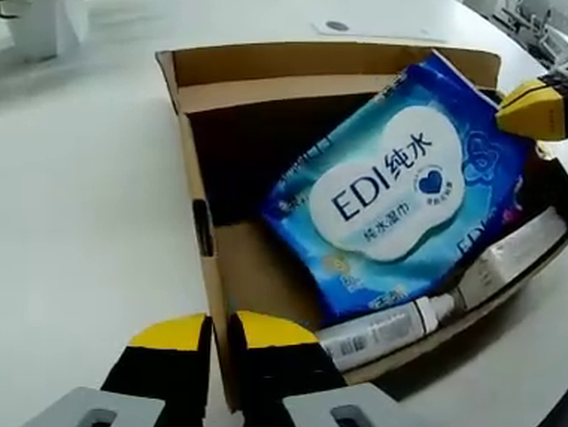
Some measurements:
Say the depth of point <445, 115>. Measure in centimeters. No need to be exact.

18 centimeters

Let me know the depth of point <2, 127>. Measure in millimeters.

260 millimeters

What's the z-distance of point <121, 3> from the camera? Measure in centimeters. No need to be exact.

49 centimeters

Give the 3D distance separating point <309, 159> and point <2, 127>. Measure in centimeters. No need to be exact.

37 centimeters

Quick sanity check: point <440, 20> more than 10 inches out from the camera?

yes

